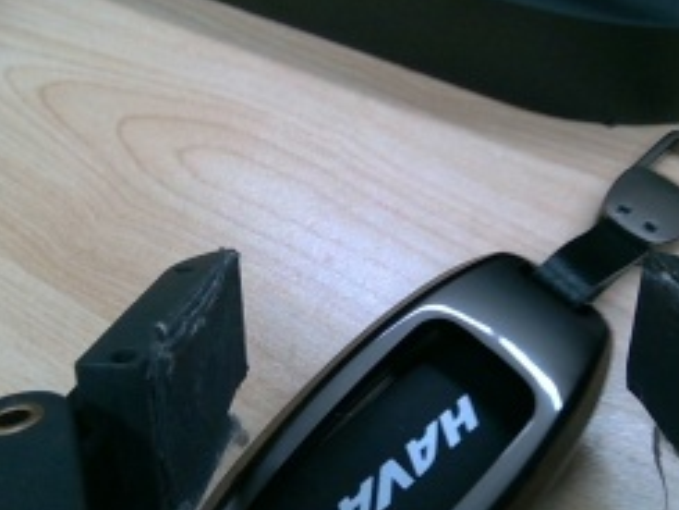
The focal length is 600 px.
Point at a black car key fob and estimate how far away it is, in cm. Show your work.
Location: (394, 472)
Endpoints: (384, 320), (553, 472)
Size in the image = √((553 - 384)² + (472 - 320)²) = 227 px
Physical size ≈ 3.5 cm
Depth = focal length · physical size / size in the image = 600 · 3.5 / 227 = 9.3 cm
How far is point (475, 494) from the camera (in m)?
0.09
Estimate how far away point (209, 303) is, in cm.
7.9
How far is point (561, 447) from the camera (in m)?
0.09
